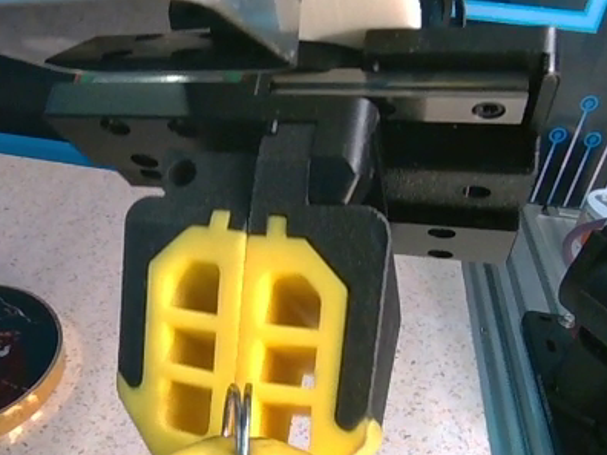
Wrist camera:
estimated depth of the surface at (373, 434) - 10.7 centimeters.
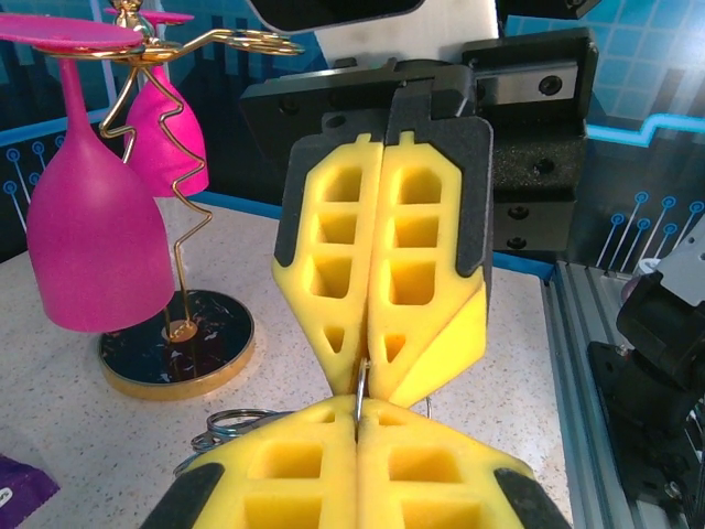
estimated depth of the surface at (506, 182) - 13.6 centimeters.
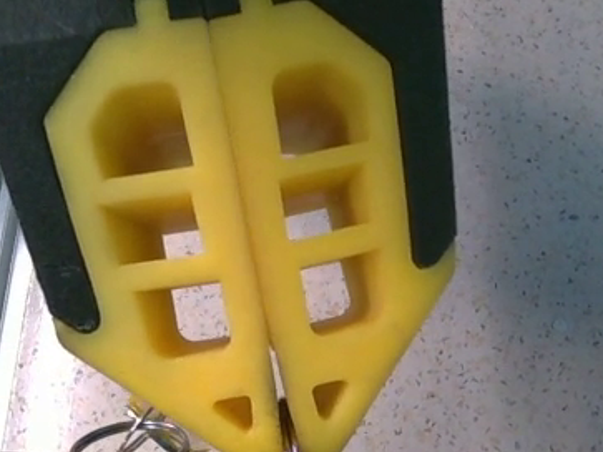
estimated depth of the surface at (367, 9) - 7.6 centimeters.
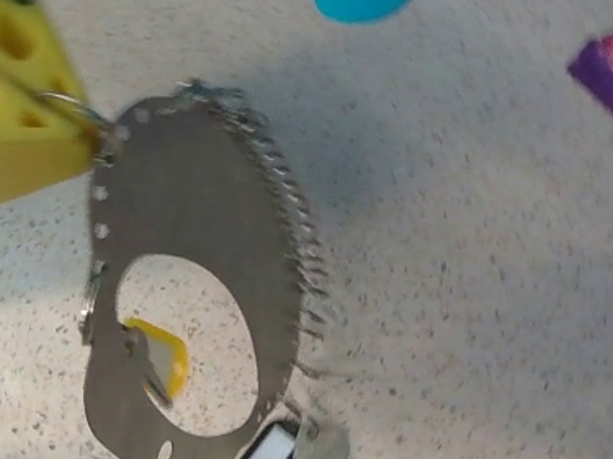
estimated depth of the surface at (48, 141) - 15.1 centimeters.
